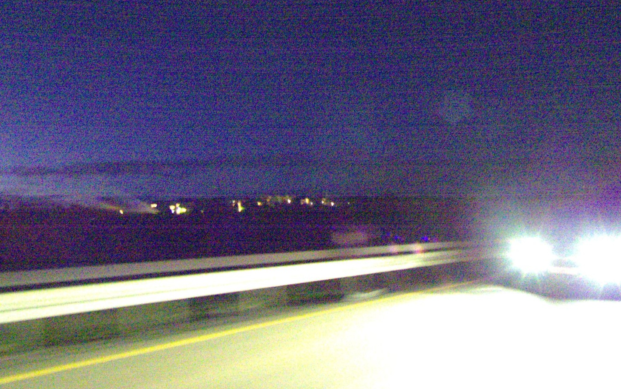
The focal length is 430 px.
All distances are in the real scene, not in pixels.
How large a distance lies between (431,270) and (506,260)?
2955 mm

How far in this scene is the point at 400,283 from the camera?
10517 millimetres

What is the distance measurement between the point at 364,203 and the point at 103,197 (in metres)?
46.2

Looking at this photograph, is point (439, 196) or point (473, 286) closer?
point (473, 286)

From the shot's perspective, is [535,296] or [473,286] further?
[473,286]

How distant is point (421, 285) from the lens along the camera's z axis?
10.3m

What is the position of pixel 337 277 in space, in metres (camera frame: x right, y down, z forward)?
(0.55, 1.63, 8.77)

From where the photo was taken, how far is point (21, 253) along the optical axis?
398 inches

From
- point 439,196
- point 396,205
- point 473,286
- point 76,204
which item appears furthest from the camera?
point 76,204

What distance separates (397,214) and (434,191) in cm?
454

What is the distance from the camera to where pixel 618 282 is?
920cm

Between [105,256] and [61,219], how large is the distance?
190 feet

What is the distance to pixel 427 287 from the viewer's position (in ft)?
31.3

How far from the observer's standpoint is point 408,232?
146 ft

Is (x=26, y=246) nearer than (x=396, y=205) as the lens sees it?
Yes

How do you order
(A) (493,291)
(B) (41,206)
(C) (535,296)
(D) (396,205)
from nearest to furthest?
1. (C) (535,296)
2. (A) (493,291)
3. (D) (396,205)
4. (B) (41,206)

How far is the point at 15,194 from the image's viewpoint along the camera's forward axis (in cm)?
3244

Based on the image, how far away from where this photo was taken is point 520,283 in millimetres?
10263

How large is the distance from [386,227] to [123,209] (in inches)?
1868

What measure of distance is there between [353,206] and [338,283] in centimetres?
3595

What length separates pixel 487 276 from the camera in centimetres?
1147

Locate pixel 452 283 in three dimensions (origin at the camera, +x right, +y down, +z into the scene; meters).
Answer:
(3.23, 1.95, 10.15)

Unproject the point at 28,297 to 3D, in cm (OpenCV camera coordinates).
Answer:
(-533, 187, 761)
